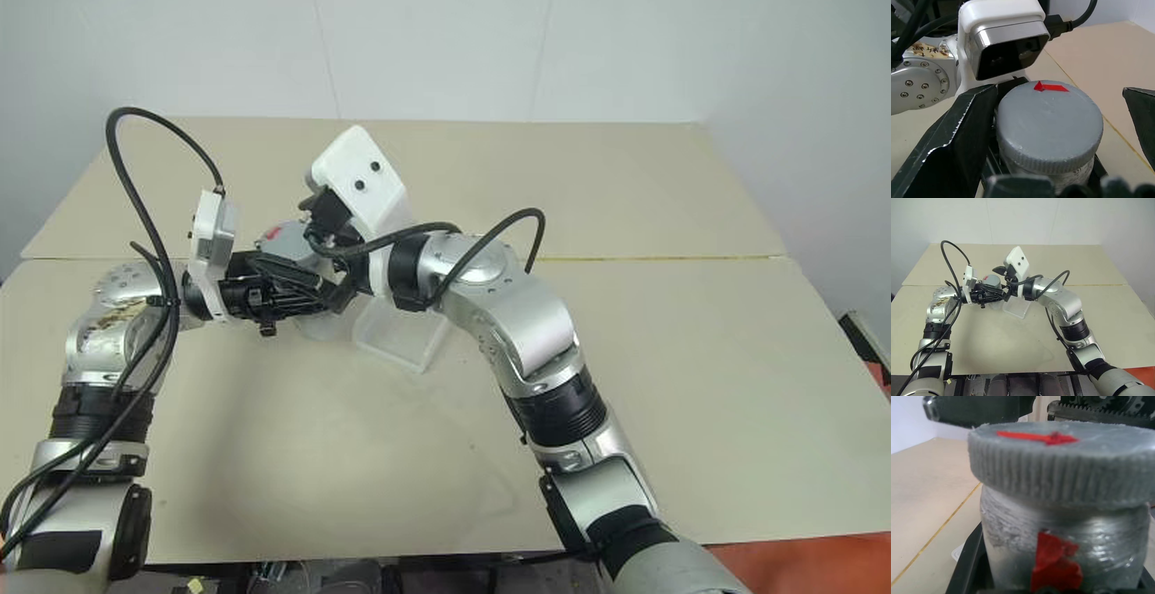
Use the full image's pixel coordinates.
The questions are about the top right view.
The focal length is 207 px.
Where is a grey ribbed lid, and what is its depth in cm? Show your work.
Position in the image: (1048, 121)
Edge pixels: (997, 127), (1103, 127)
Apparent span = 1103 - 997 = 106 px
Actual span ~ 4.4 cm
Depth = focal length * actual span / apparent span = 207 * 4.4 / 106 = 8.6 cm
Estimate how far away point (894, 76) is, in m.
0.154
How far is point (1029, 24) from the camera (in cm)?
10.8
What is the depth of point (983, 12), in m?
0.099
